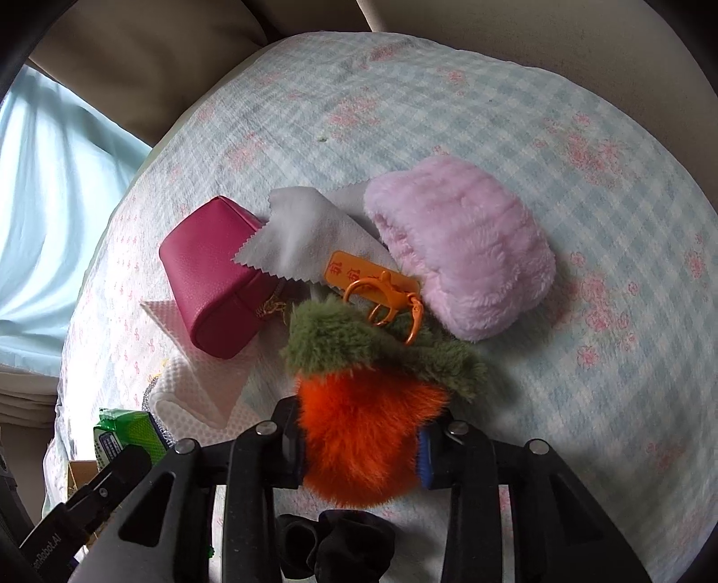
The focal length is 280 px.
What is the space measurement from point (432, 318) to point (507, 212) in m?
0.049

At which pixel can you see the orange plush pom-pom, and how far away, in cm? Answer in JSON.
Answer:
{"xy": [365, 432], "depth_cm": 7.9}

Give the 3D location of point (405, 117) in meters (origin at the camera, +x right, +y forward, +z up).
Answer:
(0.032, 0.154, 0.130)

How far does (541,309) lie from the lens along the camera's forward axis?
10.6 centimetres

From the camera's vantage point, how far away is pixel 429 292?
0.099 metres

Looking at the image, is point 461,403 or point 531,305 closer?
point 531,305

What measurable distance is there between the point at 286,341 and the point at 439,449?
0.351 feet

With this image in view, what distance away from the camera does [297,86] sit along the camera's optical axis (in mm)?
217

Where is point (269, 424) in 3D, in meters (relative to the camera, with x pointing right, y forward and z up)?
(-0.029, 0.080, -0.038)

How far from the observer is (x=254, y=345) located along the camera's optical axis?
0.518 ft

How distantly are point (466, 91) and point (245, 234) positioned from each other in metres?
0.178

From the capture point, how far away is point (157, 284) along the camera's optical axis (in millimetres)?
234

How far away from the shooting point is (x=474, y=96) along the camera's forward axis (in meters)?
0.136

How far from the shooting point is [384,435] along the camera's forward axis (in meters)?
0.079

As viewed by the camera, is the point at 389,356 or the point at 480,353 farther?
the point at 480,353

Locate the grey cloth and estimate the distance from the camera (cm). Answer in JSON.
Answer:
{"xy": [309, 242], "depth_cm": 12.6}

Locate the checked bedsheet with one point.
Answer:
(606, 188)

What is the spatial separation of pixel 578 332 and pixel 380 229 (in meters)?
0.104

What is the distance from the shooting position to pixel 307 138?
186 mm

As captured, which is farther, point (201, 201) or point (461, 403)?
point (201, 201)
